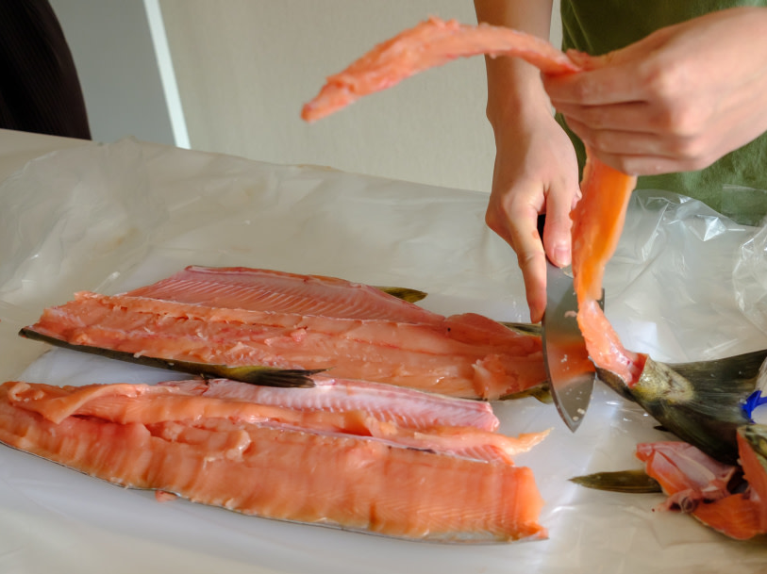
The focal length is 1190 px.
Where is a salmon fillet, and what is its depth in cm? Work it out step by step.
Location: (306, 341)
Opposite edges: (30, 326), (543, 368)
Apparent span = sqrt((543 - 30)^2 + (368 - 326)^2) = 515 px
True span ≈ 42.2 cm
Distance from the camera = focal length * true span / apparent span = 1190 * 42.2 / 515 = 97.5 cm
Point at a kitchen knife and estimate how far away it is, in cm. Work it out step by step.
Location: (566, 350)
Opposite edges: (549, 261), (575, 429)
Apparent span = sqrt((575 - 549)^2 + (429 - 261)^2) = 170 px
True span ≈ 13.0 cm
Distance from the camera = focal length * true span / apparent span = 1190 * 13.0 / 170 = 91.0 cm
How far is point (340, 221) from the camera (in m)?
1.19
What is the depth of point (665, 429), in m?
0.92
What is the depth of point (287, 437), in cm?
89.7
